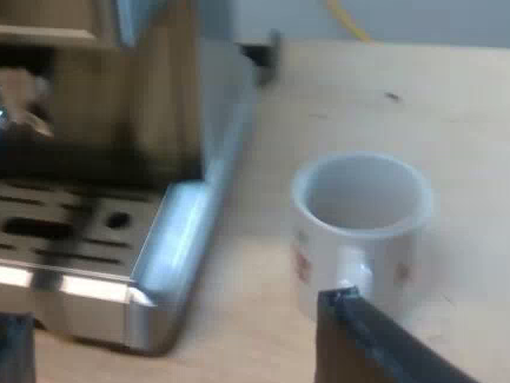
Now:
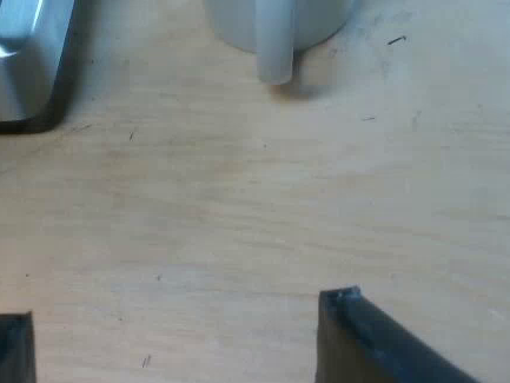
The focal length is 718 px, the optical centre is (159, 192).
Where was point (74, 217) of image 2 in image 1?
out of view
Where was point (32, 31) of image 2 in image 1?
[168, 289]
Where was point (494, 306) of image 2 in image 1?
out of view
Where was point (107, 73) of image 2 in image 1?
[210, 320]
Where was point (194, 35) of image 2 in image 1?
[280, 303]
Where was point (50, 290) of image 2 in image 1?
out of view
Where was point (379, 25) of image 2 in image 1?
[424, 324]
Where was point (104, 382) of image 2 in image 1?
out of view
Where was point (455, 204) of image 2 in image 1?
out of view
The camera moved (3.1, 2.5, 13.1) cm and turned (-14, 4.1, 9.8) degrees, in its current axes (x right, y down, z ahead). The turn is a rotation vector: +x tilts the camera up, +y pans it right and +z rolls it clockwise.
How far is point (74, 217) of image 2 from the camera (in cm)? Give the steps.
Match in image 1: out of view, so can't triangulate
Depth ~ 33.8 cm
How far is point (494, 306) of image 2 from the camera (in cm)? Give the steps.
Match in image 1: out of view, so can't triangulate
Depth ~ 28.1 cm
